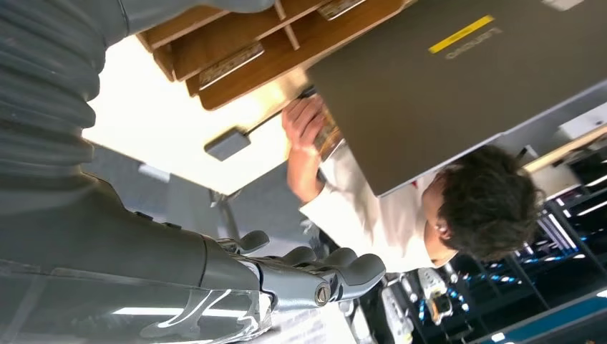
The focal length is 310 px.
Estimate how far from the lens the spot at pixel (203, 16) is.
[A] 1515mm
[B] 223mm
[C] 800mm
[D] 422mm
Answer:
B
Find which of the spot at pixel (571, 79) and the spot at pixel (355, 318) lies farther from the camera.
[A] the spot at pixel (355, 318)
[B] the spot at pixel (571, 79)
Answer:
A
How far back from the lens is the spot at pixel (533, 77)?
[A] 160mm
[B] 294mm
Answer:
B
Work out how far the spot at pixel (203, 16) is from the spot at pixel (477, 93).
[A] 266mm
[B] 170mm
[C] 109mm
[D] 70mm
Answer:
A
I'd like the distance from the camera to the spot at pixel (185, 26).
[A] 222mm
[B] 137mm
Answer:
A
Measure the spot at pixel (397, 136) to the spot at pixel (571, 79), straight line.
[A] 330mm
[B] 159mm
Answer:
B
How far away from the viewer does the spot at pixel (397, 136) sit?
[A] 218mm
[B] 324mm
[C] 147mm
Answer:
B
